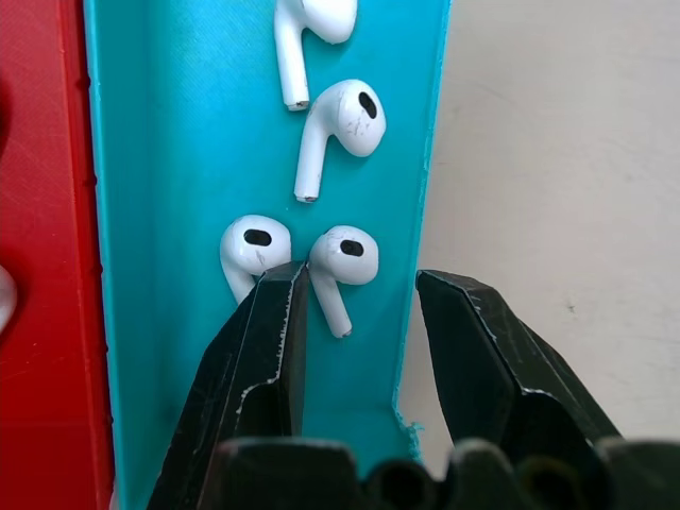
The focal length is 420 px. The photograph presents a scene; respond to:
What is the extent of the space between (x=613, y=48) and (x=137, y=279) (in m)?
0.134

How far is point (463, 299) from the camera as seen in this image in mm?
78

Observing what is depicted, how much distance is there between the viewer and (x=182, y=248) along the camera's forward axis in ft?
0.330

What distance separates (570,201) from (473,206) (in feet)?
0.106

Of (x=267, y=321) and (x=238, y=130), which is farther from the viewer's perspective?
(x=238, y=130)

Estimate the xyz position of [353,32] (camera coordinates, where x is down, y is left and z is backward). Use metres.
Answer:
(-0.050, -0.004, -0.094)

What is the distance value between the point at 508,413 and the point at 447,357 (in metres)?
0.023

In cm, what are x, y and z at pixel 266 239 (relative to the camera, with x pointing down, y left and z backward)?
(-0.3, 1.6, -9.7)

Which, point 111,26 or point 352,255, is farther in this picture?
point 352,255

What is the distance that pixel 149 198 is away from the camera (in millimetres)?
94

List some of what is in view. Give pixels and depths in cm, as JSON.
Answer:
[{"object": "earbud", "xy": [338, 260], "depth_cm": 9.8}, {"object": "blue tray", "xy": [191, 137], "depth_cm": 9.6}]

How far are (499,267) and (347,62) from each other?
69 mm

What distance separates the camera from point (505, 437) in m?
0.063

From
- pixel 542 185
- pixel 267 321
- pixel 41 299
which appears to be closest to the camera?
pixel 267 321

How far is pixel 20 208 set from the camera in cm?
8.8

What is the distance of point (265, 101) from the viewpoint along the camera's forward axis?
0.097 m

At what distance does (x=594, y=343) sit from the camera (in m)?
0.135

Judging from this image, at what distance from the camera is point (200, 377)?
64 mm
